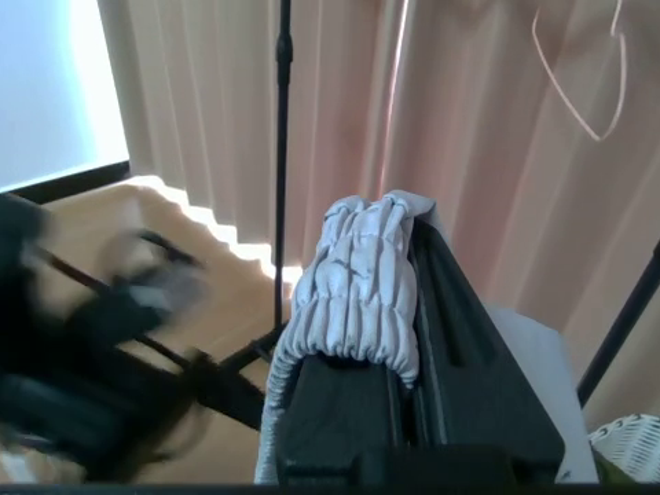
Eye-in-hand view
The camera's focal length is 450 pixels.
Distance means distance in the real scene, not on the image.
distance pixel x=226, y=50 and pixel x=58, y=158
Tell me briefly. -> ~119.8 cm
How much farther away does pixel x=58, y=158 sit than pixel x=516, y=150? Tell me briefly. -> 115.7 cm, approximately.
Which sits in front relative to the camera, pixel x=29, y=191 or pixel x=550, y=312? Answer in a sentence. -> It's pixel x=550, y=312.
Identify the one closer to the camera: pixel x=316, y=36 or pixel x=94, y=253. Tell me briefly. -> Going with pixel x=316, y=36.
